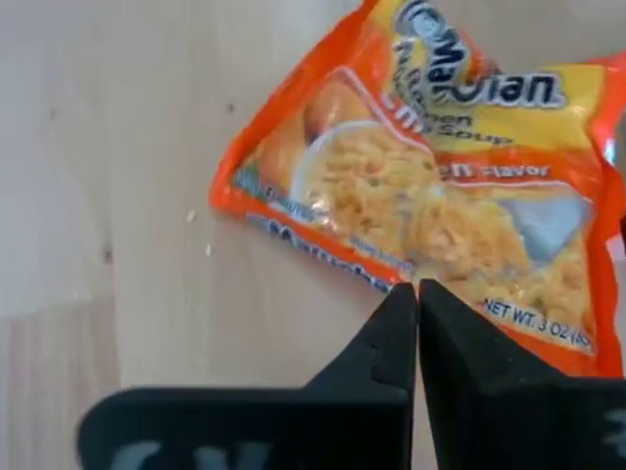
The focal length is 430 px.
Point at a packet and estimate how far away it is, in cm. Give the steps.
Location: (416, 163)
Opposite edges: (246, 129), (623, 216)
Apparent size = √((623 − 246)² + (216 − 129)²) = 387 px
Actual size ≈ 12.5 cm
Distance from the camera = focal length × actual size ÷ apparent size = 430 × 12.5 ÷ 387 = 13.9 cm
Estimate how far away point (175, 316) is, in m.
0.14
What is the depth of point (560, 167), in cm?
13.1
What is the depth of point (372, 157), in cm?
13.3
